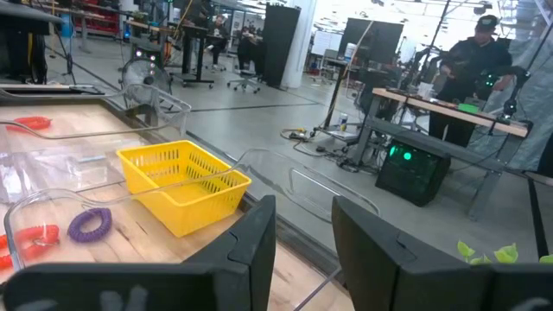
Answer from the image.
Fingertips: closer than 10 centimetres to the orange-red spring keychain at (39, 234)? no
